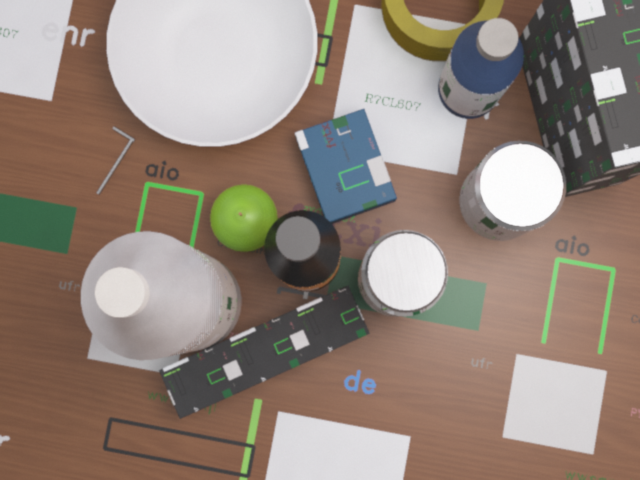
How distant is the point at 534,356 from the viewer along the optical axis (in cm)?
89.8

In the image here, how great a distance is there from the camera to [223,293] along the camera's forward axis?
761 millimetres

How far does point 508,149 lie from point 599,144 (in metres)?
0.083

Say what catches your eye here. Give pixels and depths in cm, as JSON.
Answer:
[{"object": "jar", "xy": [403, 274], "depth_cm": 76.4}, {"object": "bowl", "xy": [211, 64], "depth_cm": 92.0}]

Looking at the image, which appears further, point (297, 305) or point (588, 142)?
point (297, 305)

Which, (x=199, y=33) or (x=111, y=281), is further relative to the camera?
(x=199, y=33)

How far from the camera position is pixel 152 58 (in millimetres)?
915

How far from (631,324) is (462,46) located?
0.306 meters

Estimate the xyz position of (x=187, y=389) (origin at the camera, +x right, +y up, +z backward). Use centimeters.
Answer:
(-11.6, -13.1, -86.4)

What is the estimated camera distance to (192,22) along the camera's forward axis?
92.4cm

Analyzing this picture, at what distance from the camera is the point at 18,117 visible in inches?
36.34

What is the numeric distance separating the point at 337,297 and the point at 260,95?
202 millimetres

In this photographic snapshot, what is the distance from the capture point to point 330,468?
892 mm

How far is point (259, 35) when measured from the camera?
92.1cm

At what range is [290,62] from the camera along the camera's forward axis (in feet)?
2.968

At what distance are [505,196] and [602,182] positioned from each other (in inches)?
3.83

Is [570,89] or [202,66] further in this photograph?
[202,66]

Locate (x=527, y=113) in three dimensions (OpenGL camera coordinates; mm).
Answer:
(192, 117, -916)
